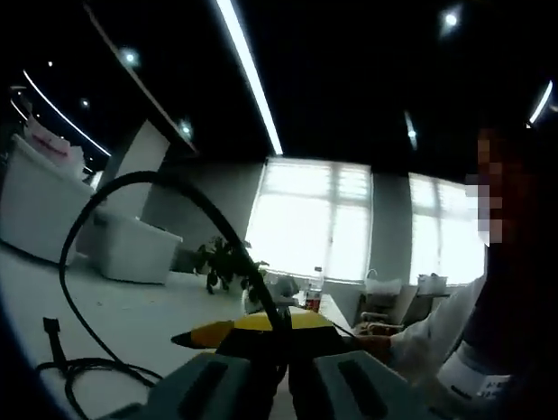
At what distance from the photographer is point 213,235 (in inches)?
108.63

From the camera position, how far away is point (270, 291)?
0.26 m

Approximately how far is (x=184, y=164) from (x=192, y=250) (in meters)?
1.87

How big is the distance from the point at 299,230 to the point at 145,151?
8.576 feet

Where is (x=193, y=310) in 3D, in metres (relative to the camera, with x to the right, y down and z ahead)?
(-0.280, 0.320, 0.509)

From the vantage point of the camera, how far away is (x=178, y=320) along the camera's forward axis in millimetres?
384

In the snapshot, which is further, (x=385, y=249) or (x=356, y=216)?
(x=356, y=216)

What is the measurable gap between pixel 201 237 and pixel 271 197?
1.26m

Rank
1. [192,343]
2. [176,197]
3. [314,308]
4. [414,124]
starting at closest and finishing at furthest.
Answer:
[192,343] → [314,308] → [414,124] → [176,197]

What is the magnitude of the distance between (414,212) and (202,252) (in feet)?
9.00

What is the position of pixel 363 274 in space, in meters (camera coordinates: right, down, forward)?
(1.082, 0.815, 2.165)

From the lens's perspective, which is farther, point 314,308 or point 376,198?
point 376,198

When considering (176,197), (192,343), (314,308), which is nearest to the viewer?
(192,343)

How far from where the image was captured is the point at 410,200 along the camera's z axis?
7.797 ft

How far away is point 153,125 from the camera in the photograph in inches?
100.24

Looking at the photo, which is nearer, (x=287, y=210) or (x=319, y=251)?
(x=319, y=251)

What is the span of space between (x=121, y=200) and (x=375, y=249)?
3.53 meters

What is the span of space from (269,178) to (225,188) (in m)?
0.75

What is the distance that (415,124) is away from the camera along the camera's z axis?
75.92 inches

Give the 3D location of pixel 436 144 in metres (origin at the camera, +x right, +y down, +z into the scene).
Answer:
(2.415, -1.031, 2.050)

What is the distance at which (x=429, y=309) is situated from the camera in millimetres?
1523

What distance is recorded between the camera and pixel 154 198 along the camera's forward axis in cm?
338.3

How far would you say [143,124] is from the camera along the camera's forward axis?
6.938 feet
